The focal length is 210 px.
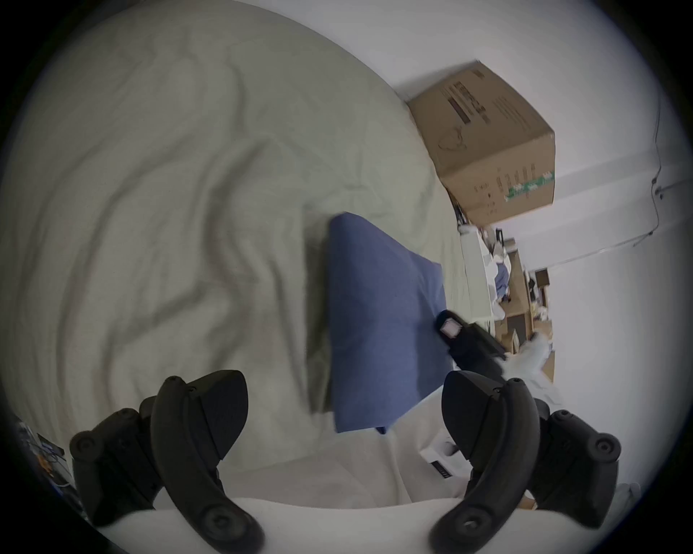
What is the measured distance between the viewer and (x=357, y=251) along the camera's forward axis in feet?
0.602

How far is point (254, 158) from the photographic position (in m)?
0.164

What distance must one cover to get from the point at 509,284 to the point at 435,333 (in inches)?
60.05

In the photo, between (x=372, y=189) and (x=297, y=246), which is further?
(x=372, y=189)

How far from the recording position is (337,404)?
0.150 m

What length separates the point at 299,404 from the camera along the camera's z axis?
0.148 m

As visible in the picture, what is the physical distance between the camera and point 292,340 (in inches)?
6.28

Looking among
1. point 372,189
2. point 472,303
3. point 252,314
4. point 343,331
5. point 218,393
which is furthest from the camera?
point 472,303

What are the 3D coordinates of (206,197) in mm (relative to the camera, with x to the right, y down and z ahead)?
(-110, -63, 130)

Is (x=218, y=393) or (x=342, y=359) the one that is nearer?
(x=218, y=393)

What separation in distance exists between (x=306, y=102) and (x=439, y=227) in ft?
1.309

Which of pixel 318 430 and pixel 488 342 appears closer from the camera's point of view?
pixel 318 430

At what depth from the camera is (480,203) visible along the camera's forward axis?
0.766 metres

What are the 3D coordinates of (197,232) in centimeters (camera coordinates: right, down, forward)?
(-10.9, -3.3, 12.2)

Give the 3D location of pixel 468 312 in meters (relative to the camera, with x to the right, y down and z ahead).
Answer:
(0.349, 0.100, 0.517)

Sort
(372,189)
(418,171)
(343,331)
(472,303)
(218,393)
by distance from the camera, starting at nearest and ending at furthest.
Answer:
(218,393) → (343,331) → (372,189) → (418,171) → (472,303)

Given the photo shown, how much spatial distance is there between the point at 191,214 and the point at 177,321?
3.07 inches

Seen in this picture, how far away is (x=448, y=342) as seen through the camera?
232mm

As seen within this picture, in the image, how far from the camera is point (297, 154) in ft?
0.667

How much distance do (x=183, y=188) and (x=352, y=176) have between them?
0.211 meters

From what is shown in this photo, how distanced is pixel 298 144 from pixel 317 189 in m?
0.065

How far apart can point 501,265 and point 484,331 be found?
2.984ft

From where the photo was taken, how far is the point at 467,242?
0.601 metres
